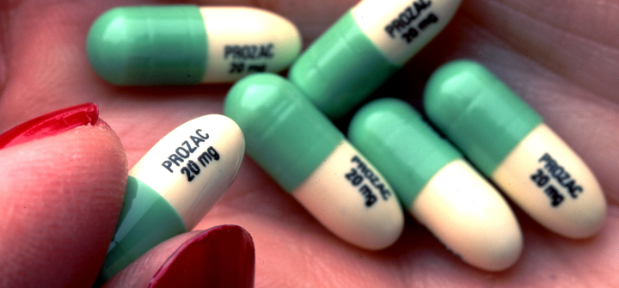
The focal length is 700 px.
The camera is separated from the capsule white half at <553, 185> by 0.049m.
The depth of the capsule green half at <149, 45> is 0.050m.
The straight-line distance between the capsule white half at <553, 185> and the pill at <189, 45> is 0.028m.
The camera's distance to the spot at pixel <545, 37> comes out to 0.053m.
The pill at <189, 45> lies at roughly 0.051m from the camera.
